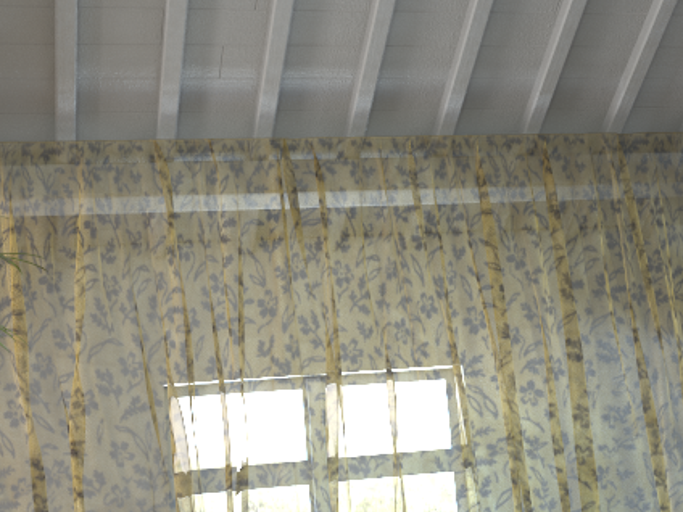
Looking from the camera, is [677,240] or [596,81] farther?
[677,240]

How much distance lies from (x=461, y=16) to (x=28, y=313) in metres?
7.17

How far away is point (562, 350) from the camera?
12.0 metres

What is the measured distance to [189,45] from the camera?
19.8 feet

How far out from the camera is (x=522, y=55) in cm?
640

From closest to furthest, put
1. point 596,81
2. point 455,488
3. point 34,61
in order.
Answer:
point 34,61 → point 596,81 → point 455,488

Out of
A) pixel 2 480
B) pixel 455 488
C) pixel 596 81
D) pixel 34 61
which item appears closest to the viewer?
pixel 34 61

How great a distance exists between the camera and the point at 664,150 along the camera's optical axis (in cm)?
1248

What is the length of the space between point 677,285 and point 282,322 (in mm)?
3303

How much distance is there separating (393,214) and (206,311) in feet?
6.51

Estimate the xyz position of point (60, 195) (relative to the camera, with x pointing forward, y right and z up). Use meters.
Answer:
(12.11, -2.31, 0.51)

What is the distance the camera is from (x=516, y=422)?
15636 mm

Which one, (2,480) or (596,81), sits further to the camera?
(2,480)

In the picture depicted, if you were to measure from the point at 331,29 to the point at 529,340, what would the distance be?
6.41m

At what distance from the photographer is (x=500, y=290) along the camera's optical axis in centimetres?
1652

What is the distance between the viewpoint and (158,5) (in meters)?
5.84

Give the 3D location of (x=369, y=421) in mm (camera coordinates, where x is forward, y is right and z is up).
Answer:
(11672, 236, -1334)

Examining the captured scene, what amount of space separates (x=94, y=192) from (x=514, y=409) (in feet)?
20.1

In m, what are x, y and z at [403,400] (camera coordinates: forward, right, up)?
(11.89, 0.52, -1.19)

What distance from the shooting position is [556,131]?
6.86m

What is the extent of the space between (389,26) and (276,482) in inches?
250

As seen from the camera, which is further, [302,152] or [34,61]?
[302,152]

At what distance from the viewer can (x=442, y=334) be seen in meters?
12.0
